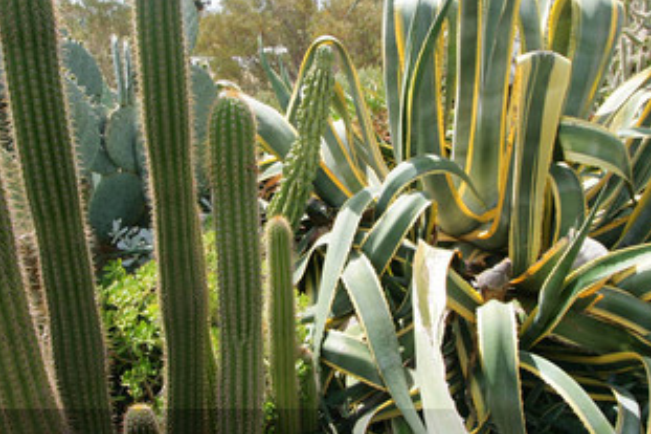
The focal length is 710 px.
(1) Need depth of the prickly pear cactus at (122, 131) from the camera.
Solution: approximately 10.0 ft
